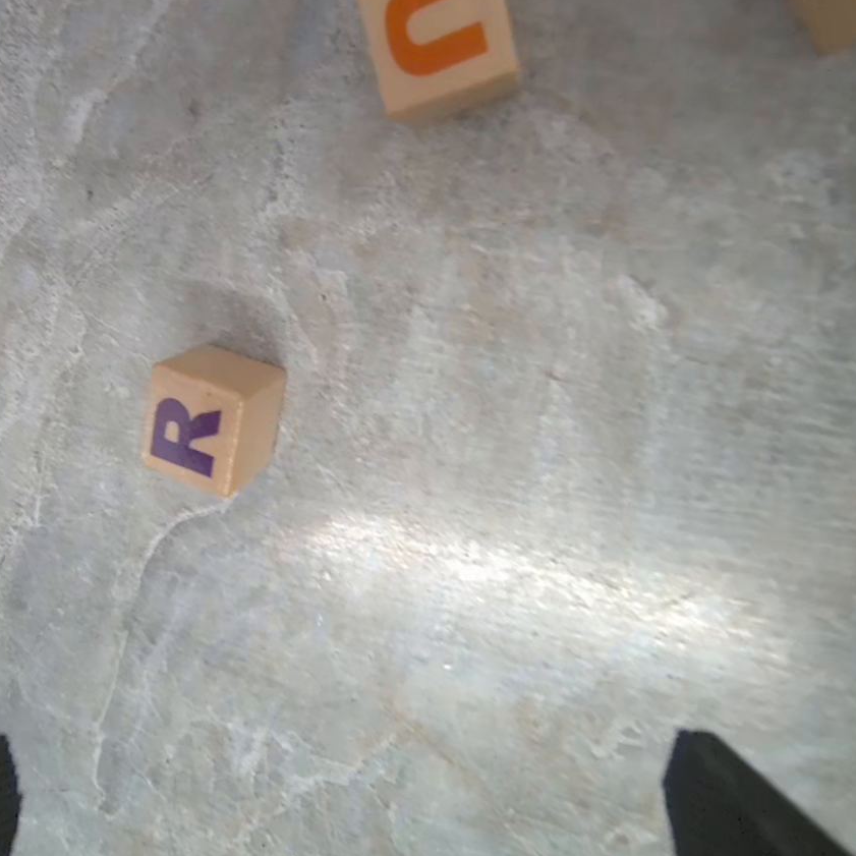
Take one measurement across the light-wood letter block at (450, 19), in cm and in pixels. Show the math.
True span: about 3.0 cm
Edge pixels: (366, 39), (505, 7)
Span in the image = sqrt((505 - 366)^2 + (39 - 7)^2) = 143 px
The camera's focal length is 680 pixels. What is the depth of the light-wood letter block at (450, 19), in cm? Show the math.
Distance from the camera = focal length * true span / span in the image = 680 * 3.0 / 143 = 14.3 cm
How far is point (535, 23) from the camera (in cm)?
16.8
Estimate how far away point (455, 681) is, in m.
0.214
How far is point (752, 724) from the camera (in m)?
0.188
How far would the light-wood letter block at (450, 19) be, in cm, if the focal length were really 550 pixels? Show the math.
Distance from the camera = focal length * true span / span in the image = 550 * 3.0 / 143 = 11.5 cm
